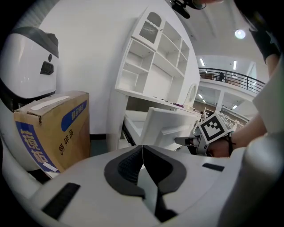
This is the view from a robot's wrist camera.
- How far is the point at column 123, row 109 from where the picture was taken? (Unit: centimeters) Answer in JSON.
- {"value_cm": 28}
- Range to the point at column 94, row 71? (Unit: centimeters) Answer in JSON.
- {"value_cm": 54}
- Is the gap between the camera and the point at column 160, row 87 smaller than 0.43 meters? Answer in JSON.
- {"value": false}
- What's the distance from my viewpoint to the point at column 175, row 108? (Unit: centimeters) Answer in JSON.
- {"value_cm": 47}
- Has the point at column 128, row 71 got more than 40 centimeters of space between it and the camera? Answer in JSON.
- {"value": true}
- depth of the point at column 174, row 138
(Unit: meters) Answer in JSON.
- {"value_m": 0.24}
